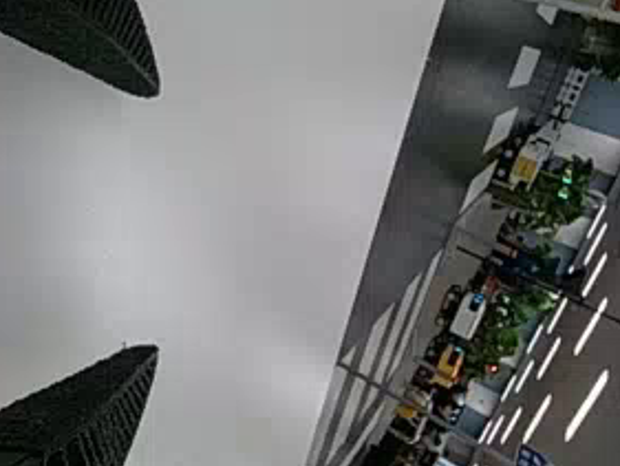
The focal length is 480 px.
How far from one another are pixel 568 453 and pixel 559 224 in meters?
3.986

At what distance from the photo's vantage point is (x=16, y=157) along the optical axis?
0.198 metres

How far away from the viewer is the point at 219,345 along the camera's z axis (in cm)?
40.8

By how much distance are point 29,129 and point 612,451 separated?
5945mm

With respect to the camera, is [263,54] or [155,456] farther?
[155,456]

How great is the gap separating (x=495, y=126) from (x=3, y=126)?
254.91 inches

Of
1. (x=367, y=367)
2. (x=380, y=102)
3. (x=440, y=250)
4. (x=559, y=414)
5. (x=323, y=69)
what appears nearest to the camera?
(x=323, y=69)

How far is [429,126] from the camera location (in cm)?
358.3

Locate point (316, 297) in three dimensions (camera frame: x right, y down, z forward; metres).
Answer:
(0.009, 0.073, 0.554)

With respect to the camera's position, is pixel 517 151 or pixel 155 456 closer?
pixel 155 456

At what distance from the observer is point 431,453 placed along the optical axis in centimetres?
876.2

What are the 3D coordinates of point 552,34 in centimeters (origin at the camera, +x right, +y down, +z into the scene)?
(379.7, -311.3, 705.5)

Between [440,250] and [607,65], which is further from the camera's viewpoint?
[607,65]

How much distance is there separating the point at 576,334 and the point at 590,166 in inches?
131.05

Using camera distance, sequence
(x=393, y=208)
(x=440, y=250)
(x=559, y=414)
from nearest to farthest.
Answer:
(x=393, y=208)
(x=440, y=250)
(x=559, y=414)

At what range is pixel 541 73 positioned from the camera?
7544mm

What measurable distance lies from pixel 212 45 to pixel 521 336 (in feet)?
35.672

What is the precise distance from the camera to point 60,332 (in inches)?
10.10

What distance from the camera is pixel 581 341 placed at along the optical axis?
7.487m

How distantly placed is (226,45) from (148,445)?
11.76 inches

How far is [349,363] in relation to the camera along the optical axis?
4.398m

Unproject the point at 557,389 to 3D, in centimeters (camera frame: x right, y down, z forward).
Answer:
(410.8, 260.5, 763.2)

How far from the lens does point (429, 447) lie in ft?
28.571
